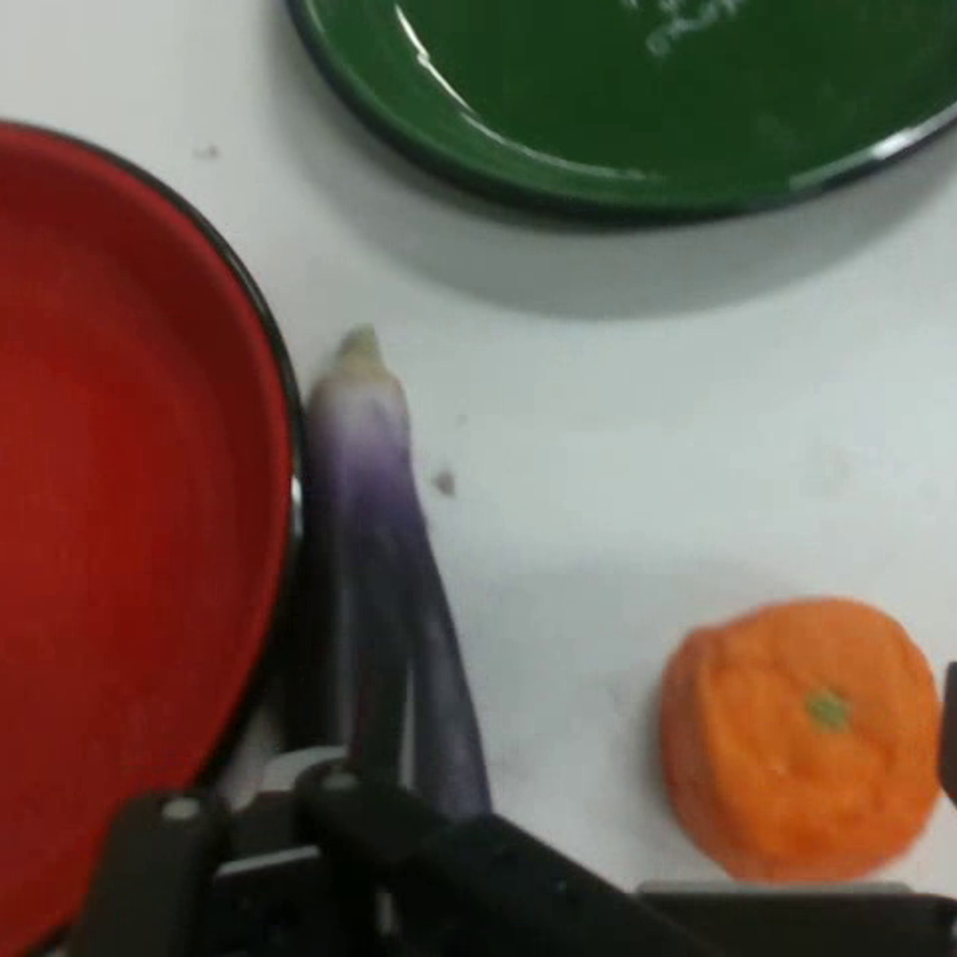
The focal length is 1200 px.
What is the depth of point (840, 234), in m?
0.316
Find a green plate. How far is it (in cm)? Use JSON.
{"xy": [623, 108], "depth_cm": 33.4}
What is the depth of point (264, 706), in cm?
29.2
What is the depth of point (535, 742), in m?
0.284
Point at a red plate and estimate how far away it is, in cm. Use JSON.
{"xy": [64, 459], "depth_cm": 32.4}
